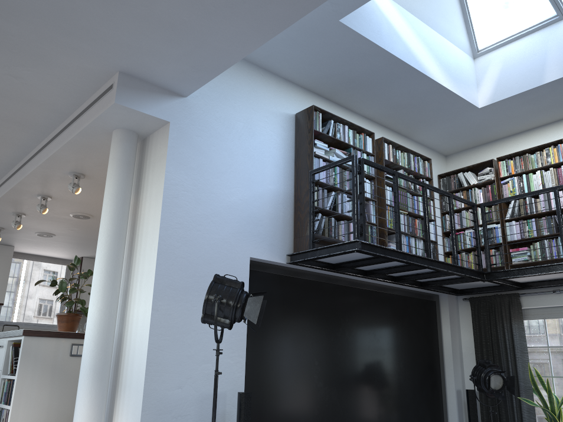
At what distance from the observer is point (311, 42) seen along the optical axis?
520 cm

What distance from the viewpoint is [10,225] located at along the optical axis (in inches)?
334

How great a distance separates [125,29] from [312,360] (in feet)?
11.9

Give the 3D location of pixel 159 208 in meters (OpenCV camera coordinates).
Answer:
(-1.06, -0.03, 4.55)

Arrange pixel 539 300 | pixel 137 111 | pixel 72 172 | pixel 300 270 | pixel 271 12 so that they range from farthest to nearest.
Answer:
pixel 539 300 → pixel 72 172 → pixel 300 270 → pixel 137 111 → pixel 271 12

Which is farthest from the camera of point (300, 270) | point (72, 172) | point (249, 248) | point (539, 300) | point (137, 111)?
point (539, 300)

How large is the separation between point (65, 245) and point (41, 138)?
4.42m

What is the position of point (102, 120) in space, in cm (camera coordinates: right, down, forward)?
(-163, -82, 475)

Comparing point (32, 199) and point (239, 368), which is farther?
point (32, 199)

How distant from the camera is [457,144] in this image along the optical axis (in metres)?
7.49

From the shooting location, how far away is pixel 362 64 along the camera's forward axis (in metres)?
5.55

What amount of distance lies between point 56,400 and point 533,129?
653cm

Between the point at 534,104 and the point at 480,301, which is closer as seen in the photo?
the point at 534,104

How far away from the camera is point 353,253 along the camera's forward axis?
16.9 feet

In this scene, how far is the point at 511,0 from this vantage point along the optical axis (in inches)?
233

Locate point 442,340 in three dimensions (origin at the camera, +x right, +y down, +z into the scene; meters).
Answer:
(2.16, 1.74, 7.07)

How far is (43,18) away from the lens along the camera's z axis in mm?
3827

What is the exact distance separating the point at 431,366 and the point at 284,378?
249cm

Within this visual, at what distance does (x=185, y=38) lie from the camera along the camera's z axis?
13.2ft

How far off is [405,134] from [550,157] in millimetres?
1827

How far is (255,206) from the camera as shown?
521 cm

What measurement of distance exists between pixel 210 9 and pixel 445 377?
5.53 metres

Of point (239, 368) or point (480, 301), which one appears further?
point (480, 301)
